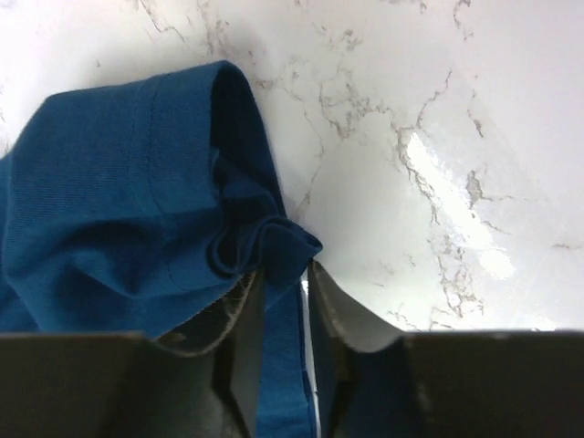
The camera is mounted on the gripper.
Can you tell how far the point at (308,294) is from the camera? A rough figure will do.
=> 0.15 meters
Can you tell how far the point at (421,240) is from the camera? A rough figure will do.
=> 0.14 meters
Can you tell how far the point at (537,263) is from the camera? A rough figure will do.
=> 0.13 meters
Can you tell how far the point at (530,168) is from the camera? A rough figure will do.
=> 0.12 meters
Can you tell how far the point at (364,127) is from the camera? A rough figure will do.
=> 0.13 meters
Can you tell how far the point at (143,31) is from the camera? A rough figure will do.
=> 0.14 meters
